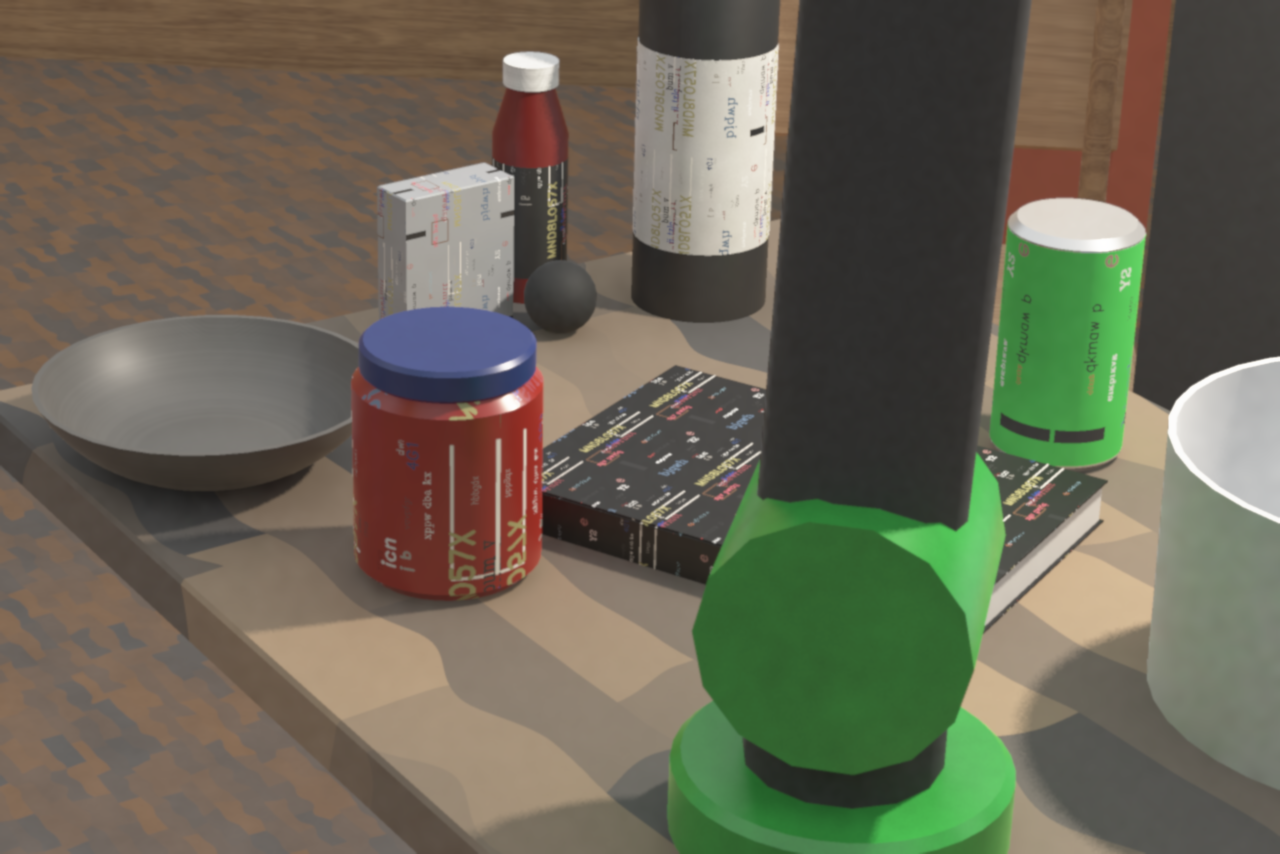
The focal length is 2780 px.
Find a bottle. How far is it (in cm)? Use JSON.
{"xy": [533, 162], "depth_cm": 151.5}
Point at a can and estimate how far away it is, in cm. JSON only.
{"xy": [1066, 332], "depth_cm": 133.4}
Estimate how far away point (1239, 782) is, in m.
1.109
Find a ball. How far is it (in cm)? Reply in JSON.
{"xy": [560, 297], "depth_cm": 148.7}
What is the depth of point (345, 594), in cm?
123.3
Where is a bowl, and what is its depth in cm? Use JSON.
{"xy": [202, 399], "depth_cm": 140.1}
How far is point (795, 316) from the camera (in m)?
0.957
